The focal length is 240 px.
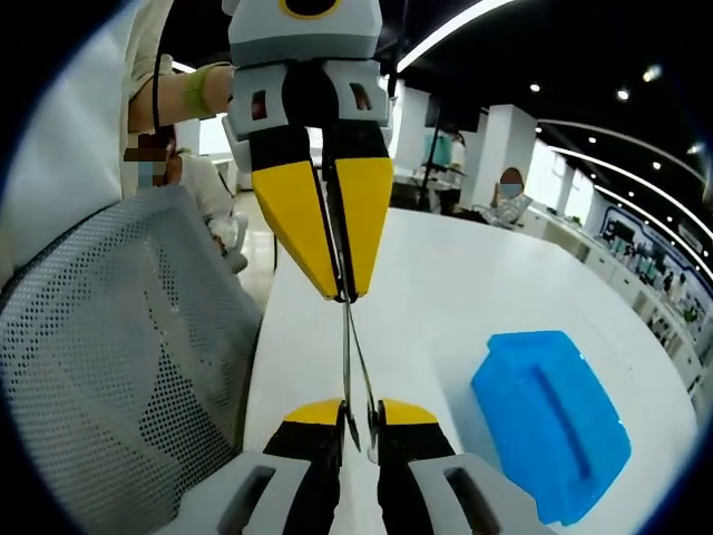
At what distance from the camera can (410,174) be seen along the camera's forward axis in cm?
201.3

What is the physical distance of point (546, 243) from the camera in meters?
0.780

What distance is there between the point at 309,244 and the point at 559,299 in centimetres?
51.8

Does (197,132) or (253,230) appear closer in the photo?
(253,230)

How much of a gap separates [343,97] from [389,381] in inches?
7.64

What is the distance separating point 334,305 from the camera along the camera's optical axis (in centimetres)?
25.6

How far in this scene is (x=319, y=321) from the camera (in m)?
0.232

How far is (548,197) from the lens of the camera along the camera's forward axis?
12.568 ft

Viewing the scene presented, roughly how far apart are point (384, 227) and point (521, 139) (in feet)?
13.360

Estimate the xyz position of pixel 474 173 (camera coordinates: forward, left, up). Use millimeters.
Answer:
(3818, -2237, 2211)

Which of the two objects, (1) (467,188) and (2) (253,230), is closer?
(2) (253,230)

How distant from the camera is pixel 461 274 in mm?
367

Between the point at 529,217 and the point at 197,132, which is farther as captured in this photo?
the point at 197,132

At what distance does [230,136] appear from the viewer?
70mm

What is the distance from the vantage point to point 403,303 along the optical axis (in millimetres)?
277

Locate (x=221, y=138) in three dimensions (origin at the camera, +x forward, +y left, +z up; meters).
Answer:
(3.196, 2.590, 2.770)

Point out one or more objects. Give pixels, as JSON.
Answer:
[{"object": "bright blue plastic container", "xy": [552, 418]}]

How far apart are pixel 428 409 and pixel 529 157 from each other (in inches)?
178.14
